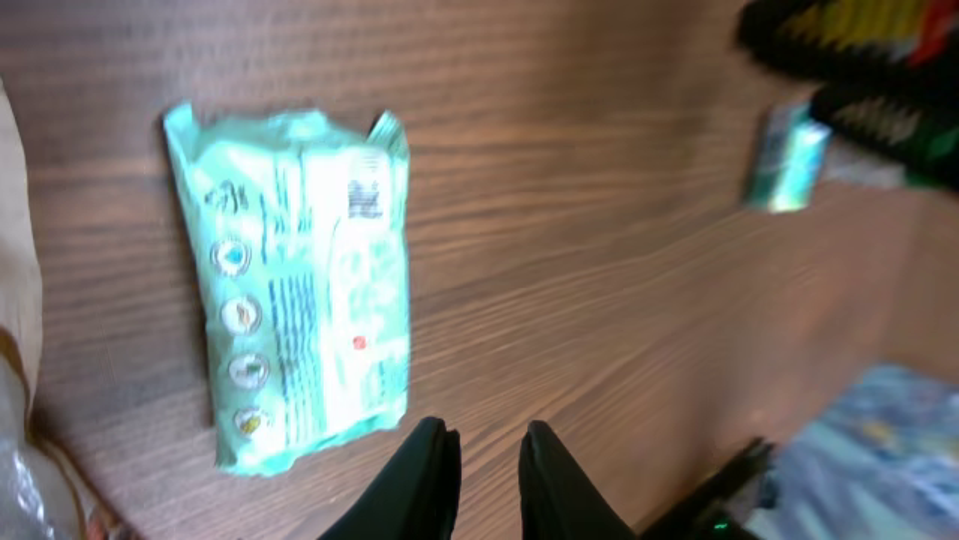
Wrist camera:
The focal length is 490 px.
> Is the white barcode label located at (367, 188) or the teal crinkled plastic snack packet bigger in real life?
The teal crinkled plastic snack packet.
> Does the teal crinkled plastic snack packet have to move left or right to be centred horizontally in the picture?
Right.
